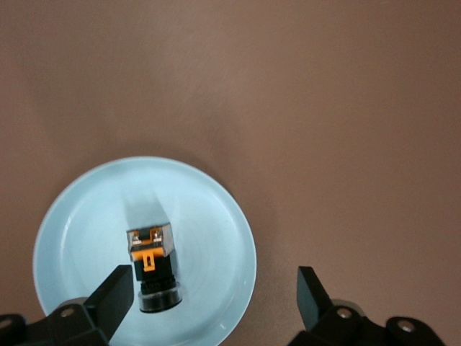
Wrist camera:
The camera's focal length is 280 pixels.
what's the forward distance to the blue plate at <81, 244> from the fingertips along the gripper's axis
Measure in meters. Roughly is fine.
Roughly 0.08 m.
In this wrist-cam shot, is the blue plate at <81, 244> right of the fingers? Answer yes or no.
No
